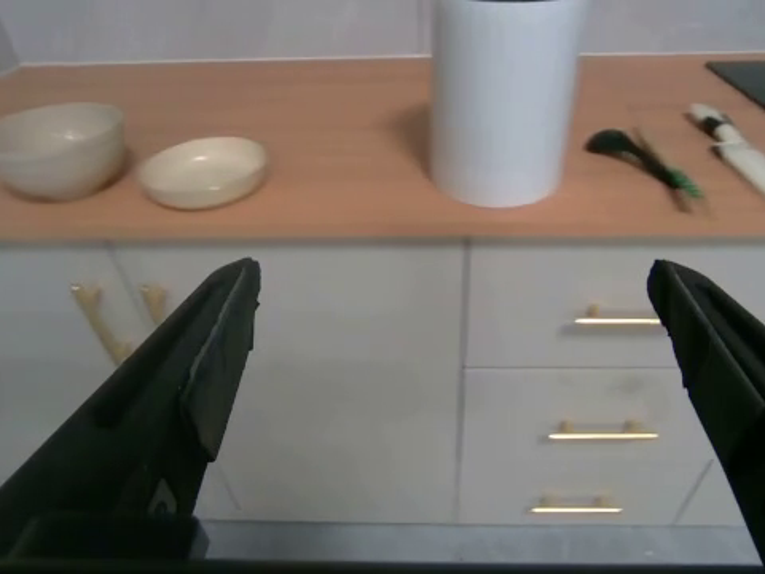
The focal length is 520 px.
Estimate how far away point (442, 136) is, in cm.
51.7
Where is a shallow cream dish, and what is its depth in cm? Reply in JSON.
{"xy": [204, 171], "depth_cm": 60.1}
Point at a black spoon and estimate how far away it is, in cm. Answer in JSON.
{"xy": [623, 149], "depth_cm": 60.0}
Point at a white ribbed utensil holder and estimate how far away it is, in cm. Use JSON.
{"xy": [504, 96], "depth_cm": 45.7}
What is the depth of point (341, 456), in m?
0.839
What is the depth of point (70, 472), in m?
0.070
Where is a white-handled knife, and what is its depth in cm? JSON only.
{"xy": [746, 158], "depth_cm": 58.7}
